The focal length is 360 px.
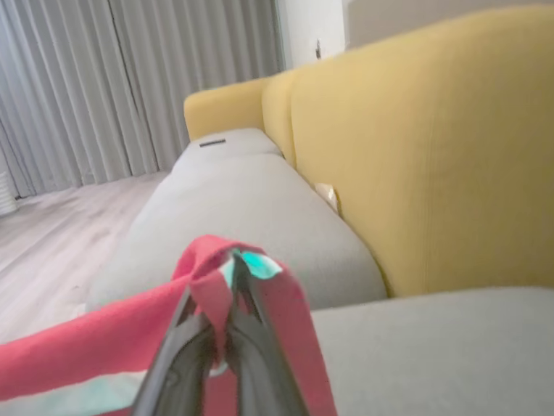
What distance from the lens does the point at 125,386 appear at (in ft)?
0.317

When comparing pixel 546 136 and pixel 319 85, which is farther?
pixel 319 85

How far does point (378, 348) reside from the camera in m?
0.373

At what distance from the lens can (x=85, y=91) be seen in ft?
11.148

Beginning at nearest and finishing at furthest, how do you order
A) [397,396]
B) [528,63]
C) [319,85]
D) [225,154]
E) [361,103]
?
1. [397,396]
2. [528,63]
3. [361,103]
4. [319,85]
5. [225,154]

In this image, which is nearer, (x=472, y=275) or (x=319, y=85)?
(x=472, y=275)

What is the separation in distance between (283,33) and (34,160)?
2.801m

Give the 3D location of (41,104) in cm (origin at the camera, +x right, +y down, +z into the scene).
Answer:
(-236.5, -106.6, 337.2)

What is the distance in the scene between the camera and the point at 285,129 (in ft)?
5.655

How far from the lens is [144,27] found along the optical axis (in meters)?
3.350

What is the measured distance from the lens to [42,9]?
315.2cm

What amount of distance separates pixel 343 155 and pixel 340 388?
634 mm

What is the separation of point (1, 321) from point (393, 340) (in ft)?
4.796

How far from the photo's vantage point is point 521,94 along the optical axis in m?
0.515

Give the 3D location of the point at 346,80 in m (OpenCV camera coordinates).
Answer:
(0.149, -0.277, 0.848)

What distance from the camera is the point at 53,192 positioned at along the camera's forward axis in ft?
11.564

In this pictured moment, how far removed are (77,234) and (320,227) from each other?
1.865 meters

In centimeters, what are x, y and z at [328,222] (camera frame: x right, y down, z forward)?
(10.8, 3.3, 79.5)

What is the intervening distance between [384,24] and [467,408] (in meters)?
1.326

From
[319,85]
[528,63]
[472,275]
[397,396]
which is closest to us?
[397,396]

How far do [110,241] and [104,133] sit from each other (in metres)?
2.117

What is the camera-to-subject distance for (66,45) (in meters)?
3.267

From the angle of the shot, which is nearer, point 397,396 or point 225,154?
point 397,396
